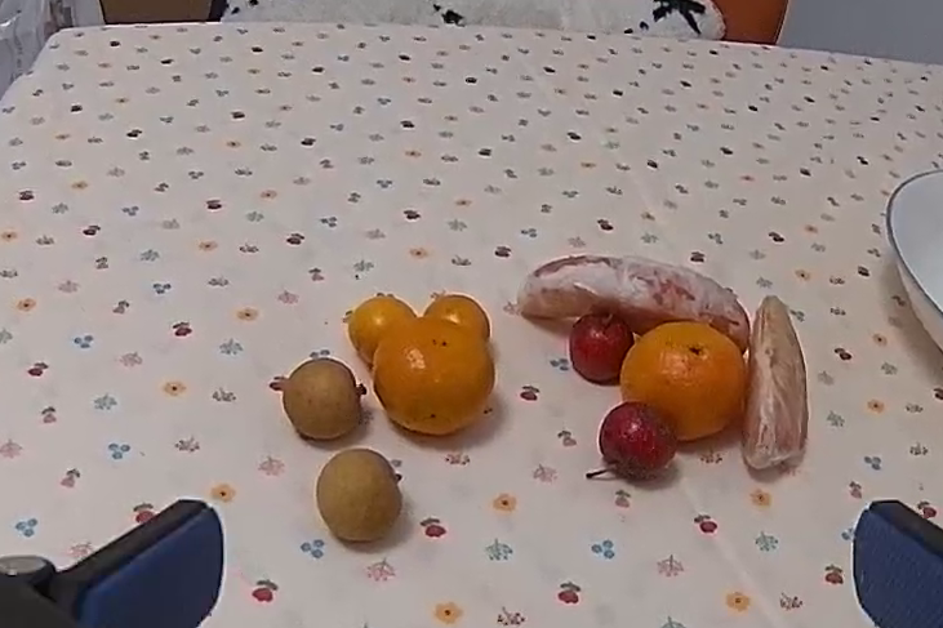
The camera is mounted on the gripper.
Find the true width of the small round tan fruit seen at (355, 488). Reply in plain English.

The breadth of the small round tan fruit seen at (355, 488) is about 2.5 centimeters.

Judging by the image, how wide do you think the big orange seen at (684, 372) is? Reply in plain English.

The big orange seen at (684, 372) has a width of 4.3 centimeters.

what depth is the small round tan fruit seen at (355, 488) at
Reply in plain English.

The small round tan fruit seen at (355, 488) sits 26.9 centimeters from the camera.

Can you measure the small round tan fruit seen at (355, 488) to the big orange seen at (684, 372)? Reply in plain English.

Between the small round tan fruit seen at (355, 488) and the big orange seen at (684, 372), the distance is 11.7 centimeters.

